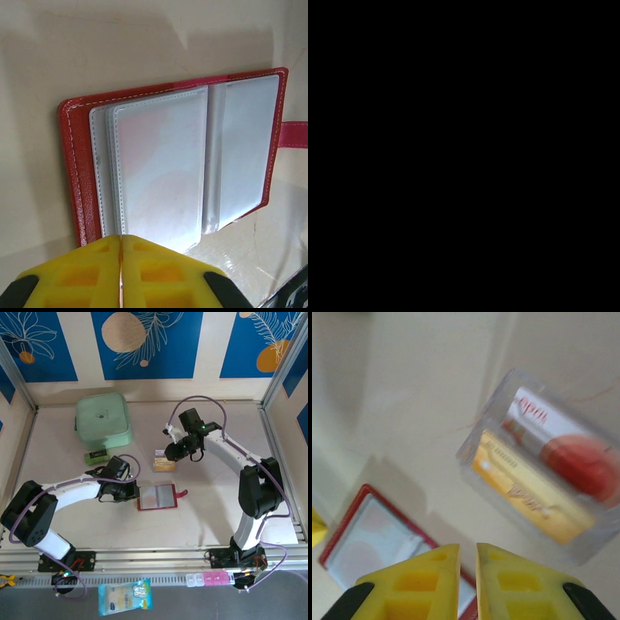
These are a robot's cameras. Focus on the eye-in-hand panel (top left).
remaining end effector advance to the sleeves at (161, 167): 0.037 meters
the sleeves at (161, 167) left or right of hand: right
